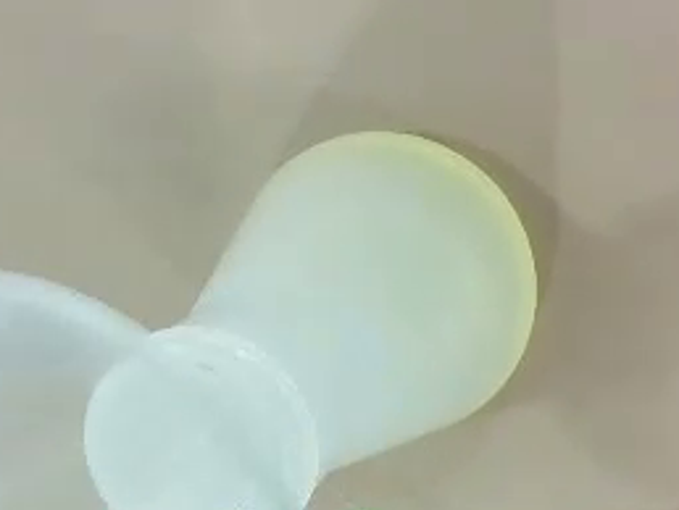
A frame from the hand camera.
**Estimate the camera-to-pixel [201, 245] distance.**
approx. 35.3 cm

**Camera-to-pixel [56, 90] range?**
approx. 35.8 cm

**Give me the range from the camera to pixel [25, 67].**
approx. 36.0 cm

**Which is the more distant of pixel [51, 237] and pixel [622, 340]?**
pixel [51, 237]

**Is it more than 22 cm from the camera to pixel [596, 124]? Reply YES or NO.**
YES

